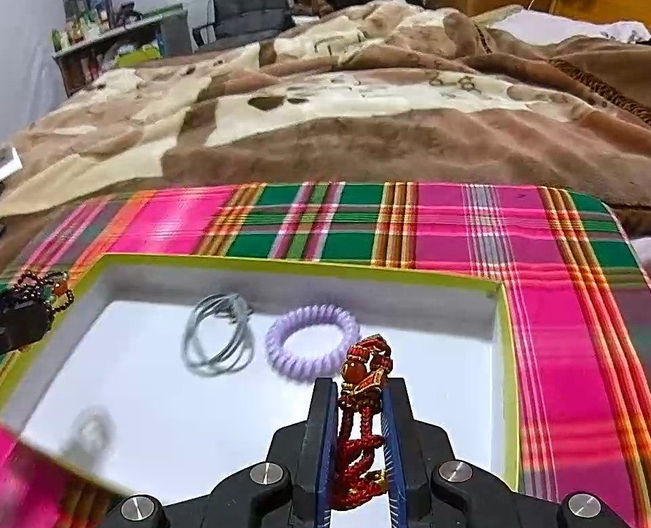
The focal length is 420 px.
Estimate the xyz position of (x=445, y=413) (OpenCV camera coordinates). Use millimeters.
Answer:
(59, 74, 193)

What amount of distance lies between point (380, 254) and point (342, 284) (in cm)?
6.5

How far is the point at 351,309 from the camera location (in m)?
0.250

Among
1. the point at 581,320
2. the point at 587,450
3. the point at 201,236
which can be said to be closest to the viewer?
the point at 587,450

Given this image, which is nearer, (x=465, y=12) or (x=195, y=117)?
(x=195, y=117)

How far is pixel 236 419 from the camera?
0.205m

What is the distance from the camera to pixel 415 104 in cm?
70.4

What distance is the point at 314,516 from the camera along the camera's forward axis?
6.8 cm

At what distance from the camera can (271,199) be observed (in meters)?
0.381

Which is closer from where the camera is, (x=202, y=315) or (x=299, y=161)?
(x=202, y=315)

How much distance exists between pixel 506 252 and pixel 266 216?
19.9 cm

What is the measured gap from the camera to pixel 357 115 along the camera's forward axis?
672 millimetres

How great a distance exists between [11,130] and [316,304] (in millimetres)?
2191

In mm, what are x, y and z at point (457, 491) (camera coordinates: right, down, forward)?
(25, 43, 68)

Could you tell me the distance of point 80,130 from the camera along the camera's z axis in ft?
2.784

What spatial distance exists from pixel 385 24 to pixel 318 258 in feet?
3.754

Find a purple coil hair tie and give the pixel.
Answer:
(310, 343)

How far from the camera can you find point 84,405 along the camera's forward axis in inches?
8.63
